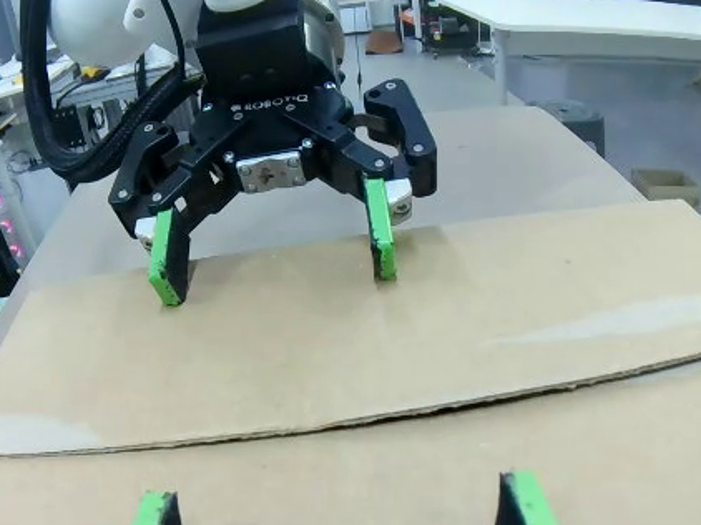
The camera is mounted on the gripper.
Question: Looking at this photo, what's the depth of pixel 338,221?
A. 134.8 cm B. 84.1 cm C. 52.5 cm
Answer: C

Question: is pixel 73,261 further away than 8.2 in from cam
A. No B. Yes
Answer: B

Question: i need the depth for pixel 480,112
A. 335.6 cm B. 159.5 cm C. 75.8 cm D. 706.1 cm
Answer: C

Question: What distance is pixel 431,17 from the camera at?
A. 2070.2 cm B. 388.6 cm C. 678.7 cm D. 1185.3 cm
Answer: B

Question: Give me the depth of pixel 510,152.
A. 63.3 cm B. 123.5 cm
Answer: A

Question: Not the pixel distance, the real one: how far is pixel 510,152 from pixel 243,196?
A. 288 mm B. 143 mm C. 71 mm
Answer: A

